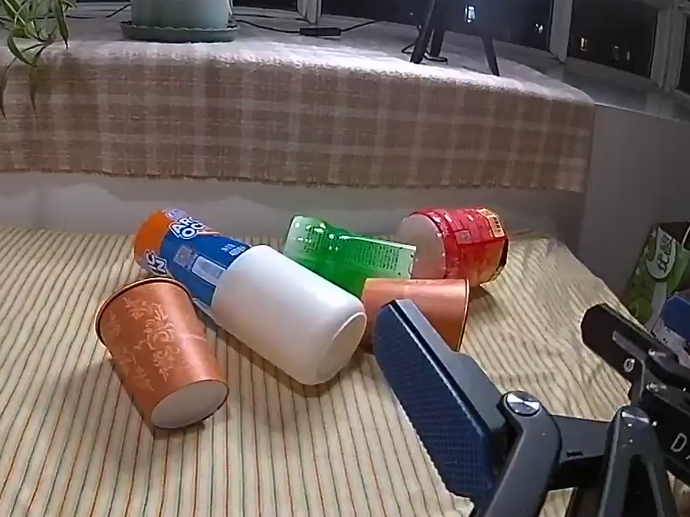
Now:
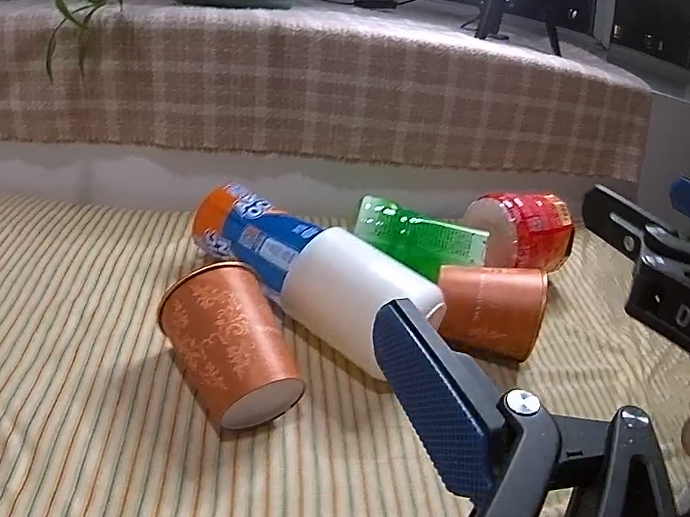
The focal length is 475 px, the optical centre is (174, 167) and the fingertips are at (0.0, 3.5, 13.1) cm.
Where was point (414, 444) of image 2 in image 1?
[341, 444]
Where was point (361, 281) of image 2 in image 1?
[287, 294]
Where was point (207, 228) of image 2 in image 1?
[146, 248]
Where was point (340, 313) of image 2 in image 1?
[267, 324]
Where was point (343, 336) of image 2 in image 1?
[270, 345]
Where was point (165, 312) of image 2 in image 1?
[102, 322]
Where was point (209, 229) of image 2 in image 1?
[148, 249]
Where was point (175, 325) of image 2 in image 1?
[110, 334]
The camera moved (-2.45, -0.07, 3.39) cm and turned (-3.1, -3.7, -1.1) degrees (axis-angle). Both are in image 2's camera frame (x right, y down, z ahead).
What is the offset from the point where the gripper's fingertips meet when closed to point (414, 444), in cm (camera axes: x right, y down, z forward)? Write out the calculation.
In image 1: (341, 444)
Lens distortion: too large to triangulate
Depth ≈ 22.0 cm
Right of the camera ≈ 14.3 cm
Down from the camera ≈ 16.5 cm
From the fingertips = (right, down, depth) − fingertips = (14.3, 16.5, 22.0) − (0.0, 3.5, 13.1) = (14.3, 13.0, 8.9) cm
Would the fingertips close on that exact spot? no
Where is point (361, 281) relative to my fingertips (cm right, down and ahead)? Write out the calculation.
In image 1: (287, 294)
Lens distortion: too large to triangulate
Depth ≈ 26.9 cm
Right of the camera ≈ 11.4 cm
Down from the camera ≈ 7.0 cm
From the fingertips = (right, down, depth) − fingertips = (11.4, 7.0, 26.9) − (0.0, 3.5, 13.1) = (11.4, 3.5, 13.8) cm
Would the fingertips close on that exact spot? no
